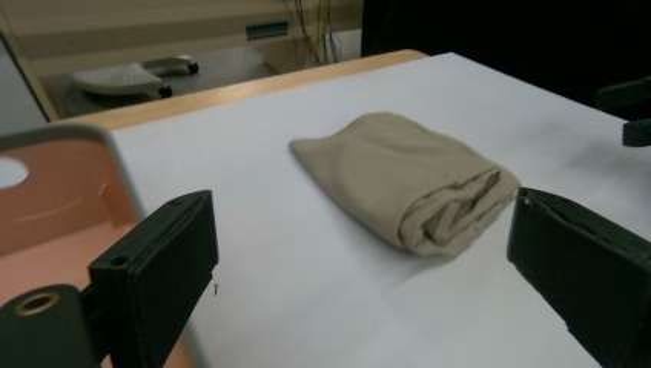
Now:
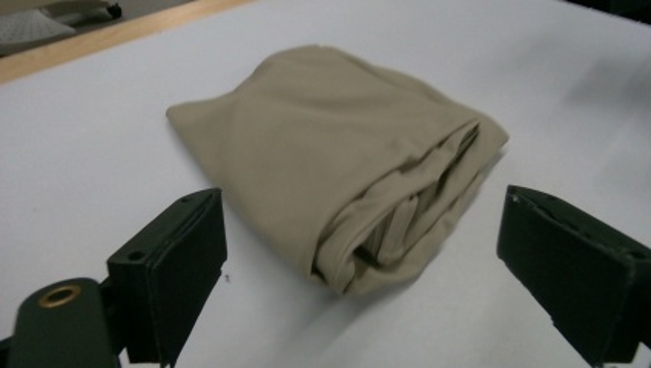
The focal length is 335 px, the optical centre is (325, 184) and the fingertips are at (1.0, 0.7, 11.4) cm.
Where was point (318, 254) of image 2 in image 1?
[402, 224]
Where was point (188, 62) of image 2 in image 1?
[297, 114]
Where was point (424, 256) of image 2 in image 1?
[460, 245]
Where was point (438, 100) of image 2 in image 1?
[473, 155]
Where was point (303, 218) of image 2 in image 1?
[392, 204]
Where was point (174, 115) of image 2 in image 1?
[296, 146]
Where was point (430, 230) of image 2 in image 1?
[465, 229]
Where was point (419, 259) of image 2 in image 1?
[458, 246]
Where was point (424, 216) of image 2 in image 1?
[462, 220]
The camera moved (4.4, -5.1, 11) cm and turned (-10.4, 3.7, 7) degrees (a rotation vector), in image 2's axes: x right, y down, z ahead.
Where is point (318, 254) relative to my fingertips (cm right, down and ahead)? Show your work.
In image 1: (402, 224)
Lens distortion: small
Without the rotation = (402, 224) rotated by (10.4, -3.7, -7) degrees = (380, 155)
Disparity in y = 155 − 254 = -99 px
Pixels from centre = 155 − 184 = -29 px
Depth = (focal length × move down − pixels from centre × move ahead) ÷ disparity = (335 × (-5.1) − (-29) × 11) ÷ (-99) = (-1708.5 − (-319)) ÷ (-99) = -1389.5 ÷ (-99) = 14.0 cm
Right of the camera = (x − centre x) × depth ÷ focal length = (318 − 325) × 14.0 ÷ 335 = -0.3 cm
Down from the camera = (y − centre y) × depth ÷ focal length = (254 − 184) × 14.0 ÷ 335 = 2.9 cm
Offset = (right, down, depth) − fingertips = (-0.3, 2.9, 14.0) − (1.0, 0.7, 11.4) = (-1.3, 2.2, 2.6) cm
Between the fingers? no
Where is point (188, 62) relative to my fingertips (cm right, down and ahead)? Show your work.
In image 1: (297, 114)
Lens distortion: small
Without the rotation = (297, 114) rotated by (10.4, -3.7, -7) degrees = (260, 52)
Disparity in x = 260 − 188 = 72 px
Pixels from centre = 260 − 325 = -65 px
Depth = (focal length × move right − pixels from centre × move ahead) ÷ disparity = (335 × 4.4 − (-65) × 11) ÷ 72 = (1474 − (-715)) ÷ 72 = 2189 ÷ 72 = 30.4 cm
Right of the camera ≈ -12.6 cm
Down from the camera ≈ -11.2 cm
Offset = (right, down, depth) − fingertips = (-12.6, -11.2, 30.4) − (1.0, 0.7, 11.4) = (-13.6, -11.9, 19.0) cm
Between the fingers? no
